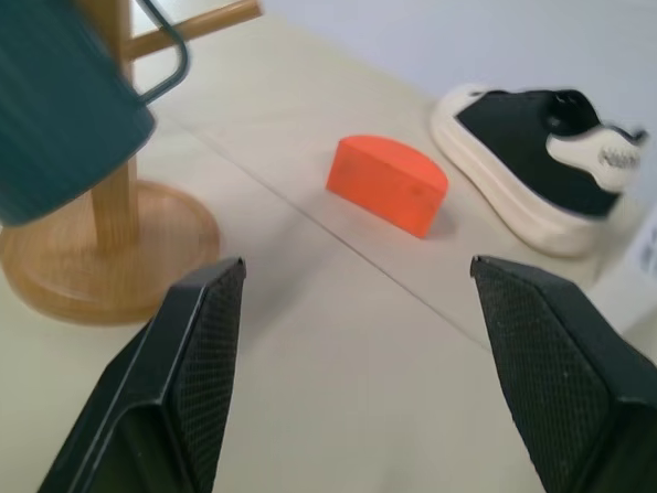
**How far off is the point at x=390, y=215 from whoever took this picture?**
About 36.9 centimetres

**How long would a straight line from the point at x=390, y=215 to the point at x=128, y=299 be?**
About 21.6 centimetres

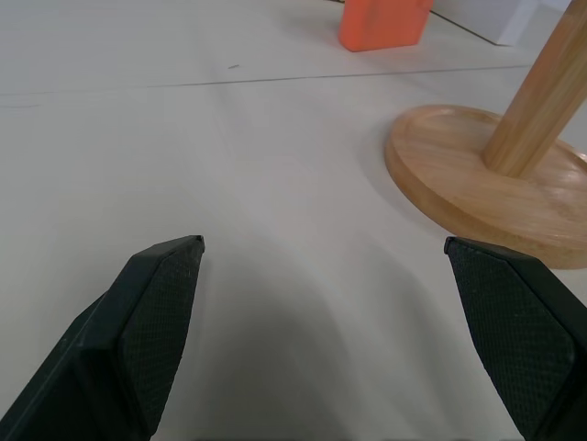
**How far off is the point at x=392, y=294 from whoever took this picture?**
About 13.0 centimetres

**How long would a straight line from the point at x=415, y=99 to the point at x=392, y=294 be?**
About 18.4 centimetres

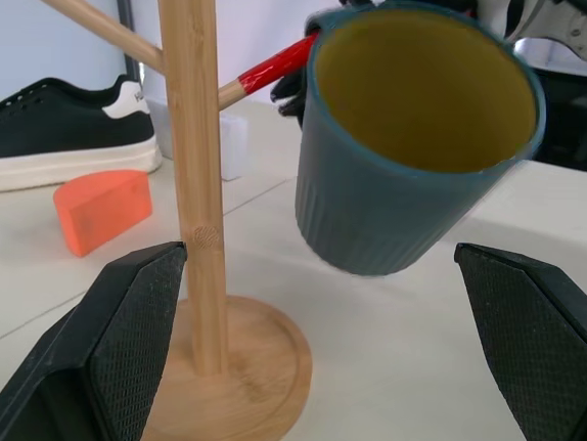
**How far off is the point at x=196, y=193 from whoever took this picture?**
About 17.8 centimetres

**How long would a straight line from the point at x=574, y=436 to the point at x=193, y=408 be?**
About 19.8 centimetres

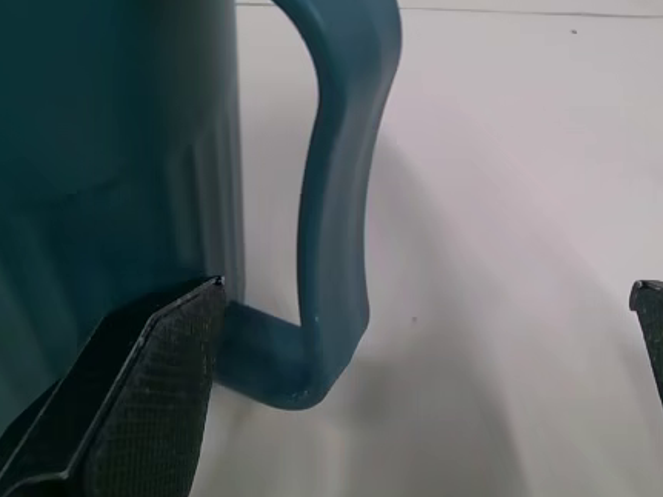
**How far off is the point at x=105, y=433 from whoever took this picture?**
About 6.0 centimetres

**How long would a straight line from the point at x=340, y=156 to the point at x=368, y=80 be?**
About 1.0 centimetres

